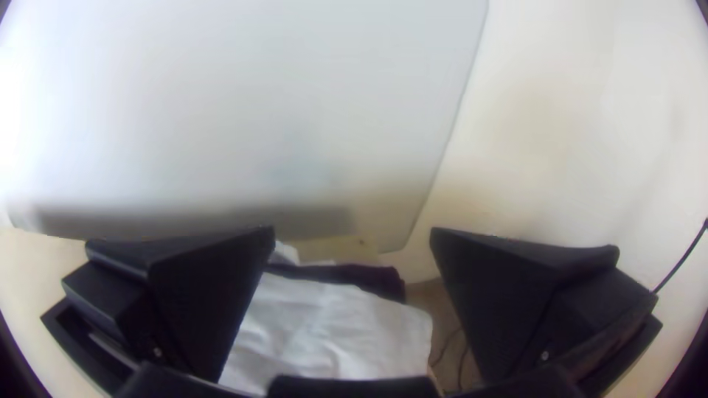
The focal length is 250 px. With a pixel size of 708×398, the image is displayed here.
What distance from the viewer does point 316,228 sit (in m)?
0.676

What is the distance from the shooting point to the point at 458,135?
61.4 cm

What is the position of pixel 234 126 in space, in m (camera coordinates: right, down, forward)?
(-0.229, -0.081, 0.438)

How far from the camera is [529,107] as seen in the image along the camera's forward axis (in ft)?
1.424

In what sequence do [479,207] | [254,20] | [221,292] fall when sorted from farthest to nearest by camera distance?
[479,207] > [254,20] > [221,292]

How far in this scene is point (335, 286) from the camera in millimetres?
226

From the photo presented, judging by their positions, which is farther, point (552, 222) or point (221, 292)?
point (552, 222)

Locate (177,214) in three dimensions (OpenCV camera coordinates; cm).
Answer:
(-44.0, 11.4, 50.9)

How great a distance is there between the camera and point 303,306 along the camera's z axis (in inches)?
8.15

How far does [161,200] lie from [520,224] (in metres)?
0.848

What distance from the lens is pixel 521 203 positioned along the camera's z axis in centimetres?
48.6

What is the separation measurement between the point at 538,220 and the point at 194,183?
0.774m

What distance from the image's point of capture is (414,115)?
55.0 centimetres

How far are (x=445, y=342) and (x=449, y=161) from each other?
3.186 feet

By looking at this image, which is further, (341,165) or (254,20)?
(341,165)

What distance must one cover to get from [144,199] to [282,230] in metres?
0.377

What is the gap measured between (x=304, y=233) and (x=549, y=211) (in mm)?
622

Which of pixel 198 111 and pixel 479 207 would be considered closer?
pixel 198 111

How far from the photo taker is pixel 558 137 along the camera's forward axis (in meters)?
0.390

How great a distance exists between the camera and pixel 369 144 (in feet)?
1.845

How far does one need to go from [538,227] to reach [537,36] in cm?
41.8

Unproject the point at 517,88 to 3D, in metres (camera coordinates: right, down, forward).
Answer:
(0.353, -0.176, 0.449)

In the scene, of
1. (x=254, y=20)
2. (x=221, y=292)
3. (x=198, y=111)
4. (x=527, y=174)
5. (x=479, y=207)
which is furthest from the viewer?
(x=479, y=207)
